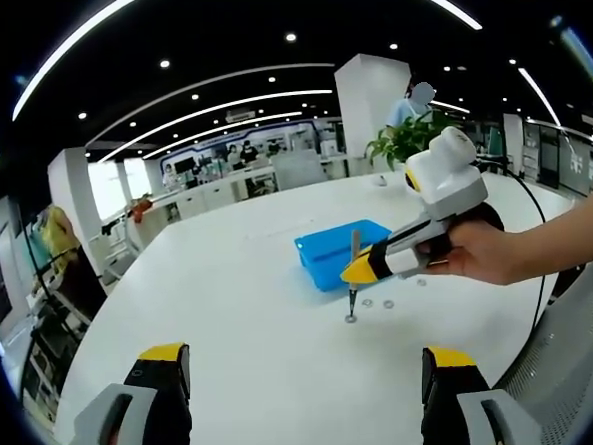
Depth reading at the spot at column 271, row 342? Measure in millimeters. 241
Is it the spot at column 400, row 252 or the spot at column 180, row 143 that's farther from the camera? spot at column 180, row 143
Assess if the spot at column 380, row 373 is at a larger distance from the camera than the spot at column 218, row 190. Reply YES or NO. NO
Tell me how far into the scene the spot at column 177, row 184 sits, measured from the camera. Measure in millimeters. 4858
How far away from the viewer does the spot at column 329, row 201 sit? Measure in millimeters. 804
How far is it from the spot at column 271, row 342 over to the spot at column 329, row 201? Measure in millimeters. 631
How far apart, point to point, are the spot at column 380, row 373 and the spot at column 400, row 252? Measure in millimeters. 132
